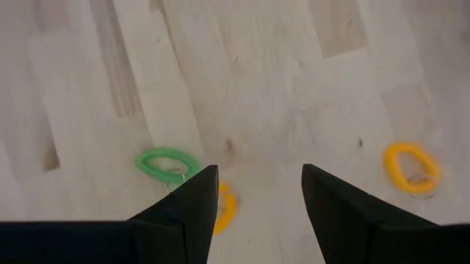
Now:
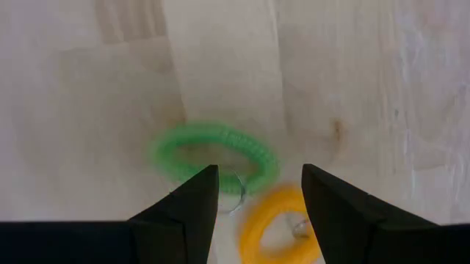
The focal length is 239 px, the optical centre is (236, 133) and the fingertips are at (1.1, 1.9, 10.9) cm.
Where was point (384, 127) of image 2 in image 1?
[255, 141]
